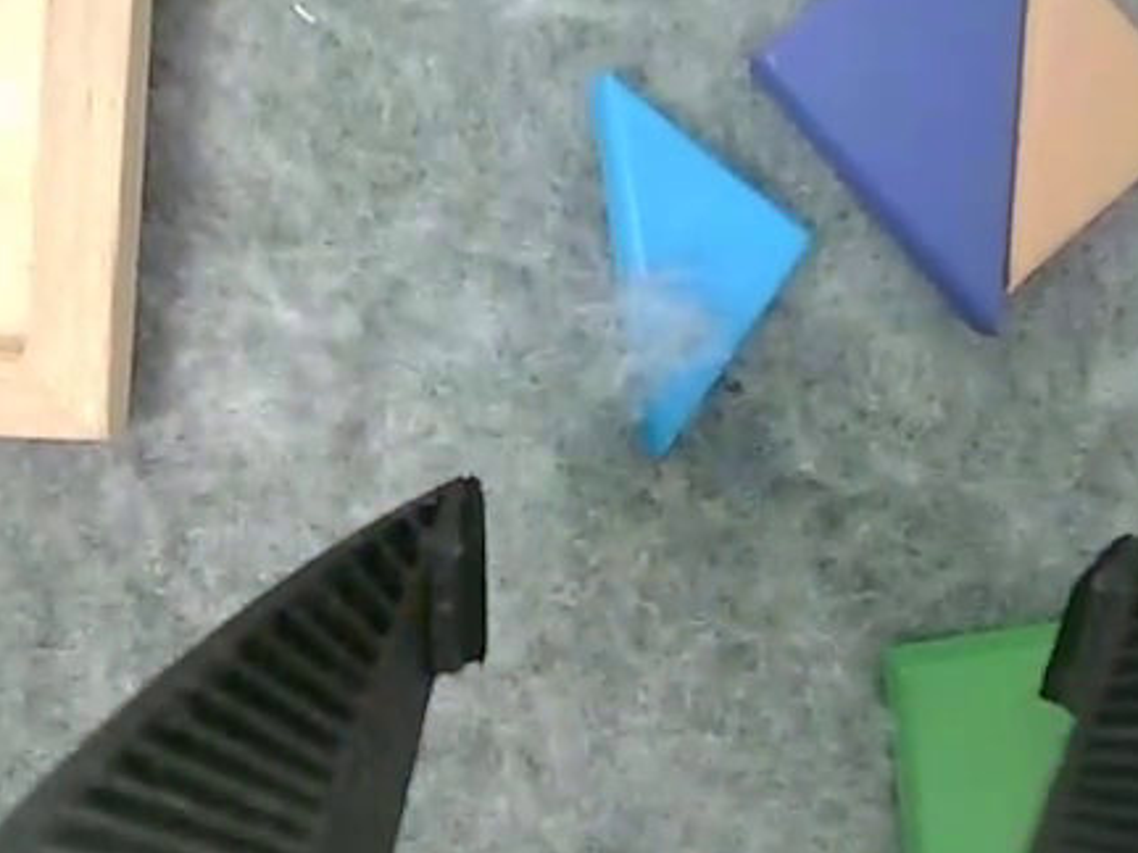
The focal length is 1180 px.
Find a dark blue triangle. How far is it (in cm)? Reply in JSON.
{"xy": [925, 82], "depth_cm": 15.0}
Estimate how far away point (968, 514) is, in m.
0.16
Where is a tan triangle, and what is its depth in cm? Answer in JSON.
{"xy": [1094, 106], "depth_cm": 15.1}
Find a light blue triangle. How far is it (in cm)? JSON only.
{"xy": [686, 251], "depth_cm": 14.6}
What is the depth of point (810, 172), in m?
0.16
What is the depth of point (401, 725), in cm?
10.4
